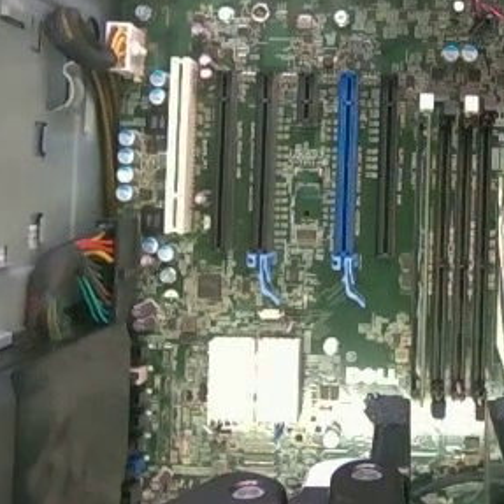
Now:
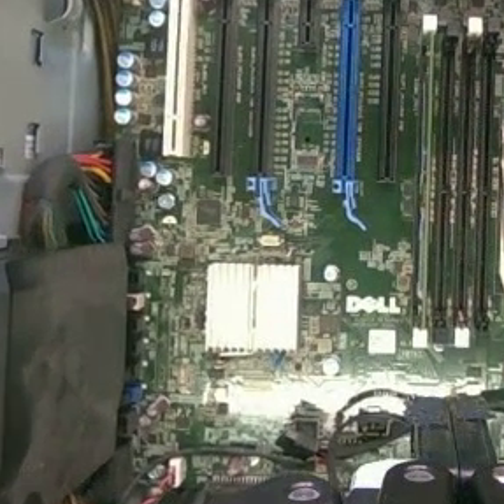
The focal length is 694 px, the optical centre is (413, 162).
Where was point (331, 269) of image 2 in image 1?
[330, 342]
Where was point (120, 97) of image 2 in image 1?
[122, 174]
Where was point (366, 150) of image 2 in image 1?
[364, 223]
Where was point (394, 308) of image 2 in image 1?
[392, 379]
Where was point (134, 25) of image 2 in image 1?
[135, 101]
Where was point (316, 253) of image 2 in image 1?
[316, 326]
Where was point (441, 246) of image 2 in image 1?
[439, 319]
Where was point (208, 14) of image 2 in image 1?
[207, 90]
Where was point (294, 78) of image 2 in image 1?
[293, 153]
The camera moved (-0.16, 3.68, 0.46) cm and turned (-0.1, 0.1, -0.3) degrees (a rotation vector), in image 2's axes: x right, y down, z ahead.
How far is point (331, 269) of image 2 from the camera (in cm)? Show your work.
In image 1: (330, 342)
Lens distortion: small
Corrected for the turn = (330, 342) rotated by (0.1, -0.1, 0.3) degrees = (328, 340)
Shift in y = 340 - 269 = 71 px
Pixels from centre = 340 - 162 = 178 px
Depth = (focal length × move down - pixels from centre × move ahead) / shift = (694 × 3.68 - 178 × 0.46) / 71 = (2553.92 - 81.88) / 71 = 2472.04 / 71 = 34.8 cm
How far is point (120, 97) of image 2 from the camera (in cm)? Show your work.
In image 1: (122, 174)
Lens distortion: small
Corrected for the turn = (122, 174) rotated by (0.1, -0.1, 0.3) degrees = (121, 171)
Shift in y = 171 - 97 = 74 px
Pixels from centre = 171 - 162 = 9 px
Depth = (focal length × move down - pixels from centre × move ahead) / shift = (694 × 3.68 - 9 × 0.46) / 74 = (2553.92 - 4.14) / 74 = 2549.78 / 74 = 34.5 cm
